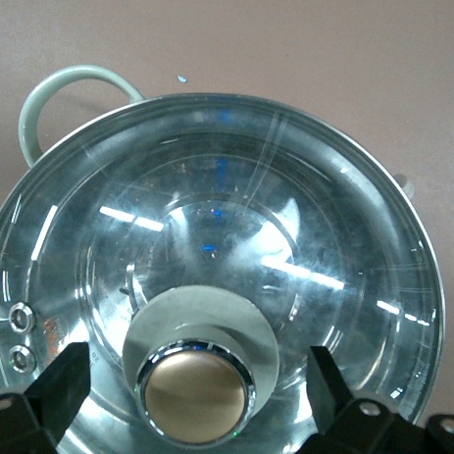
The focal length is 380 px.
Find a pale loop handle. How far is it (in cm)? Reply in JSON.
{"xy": [51, 84], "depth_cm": 19.2}
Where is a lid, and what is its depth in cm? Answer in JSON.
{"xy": [200, 219], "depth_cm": 20.5}
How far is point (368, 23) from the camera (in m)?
0.300
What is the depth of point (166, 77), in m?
0.308
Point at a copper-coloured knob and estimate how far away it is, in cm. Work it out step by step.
Pixel: (197, 393)
Opposite edges: (159, 362), (229, 432)
Size in the image = sqrt((229 - 159)^2 + (432 - 362)^2) = 99 px
Actual size: about 3.7 cm
Depth = focal length * actual size / size in the image = 380 * 3.7 / 99 = 14.2 cm
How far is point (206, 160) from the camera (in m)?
0.195
